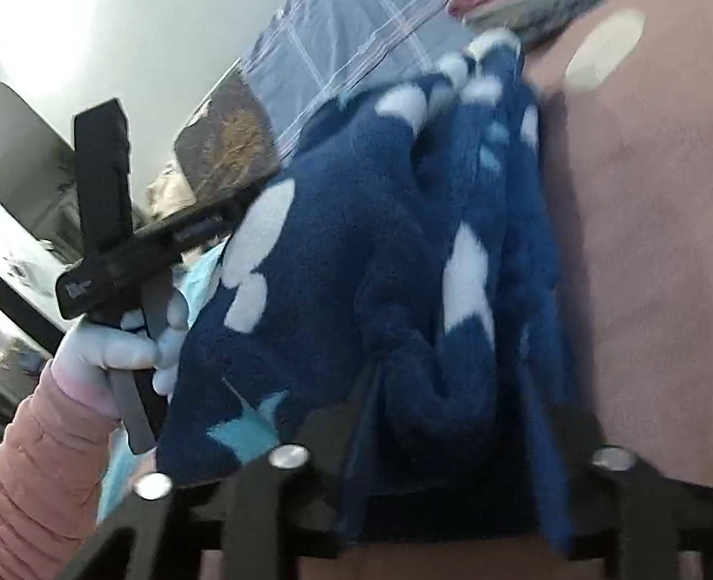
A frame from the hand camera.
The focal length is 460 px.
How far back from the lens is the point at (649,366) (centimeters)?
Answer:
11.1 cm.
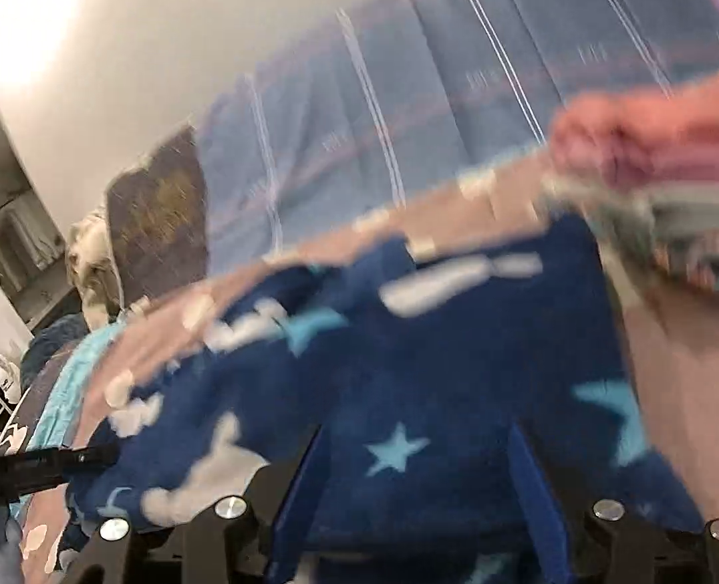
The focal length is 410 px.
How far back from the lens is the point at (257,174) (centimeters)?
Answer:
101.2 cm.
